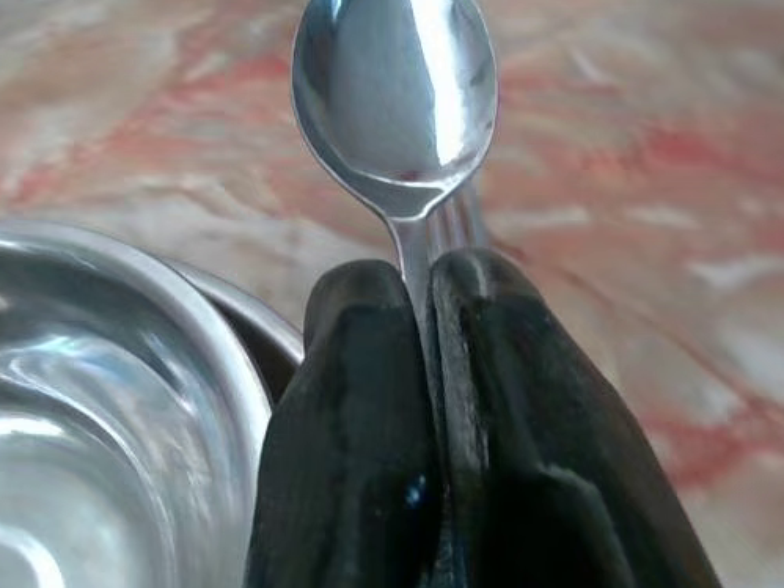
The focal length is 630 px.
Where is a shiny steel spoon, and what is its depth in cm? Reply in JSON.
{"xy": [393, 76], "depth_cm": 11.9}
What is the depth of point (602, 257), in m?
0.200
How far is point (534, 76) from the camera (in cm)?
27.8
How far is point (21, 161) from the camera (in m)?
0.251
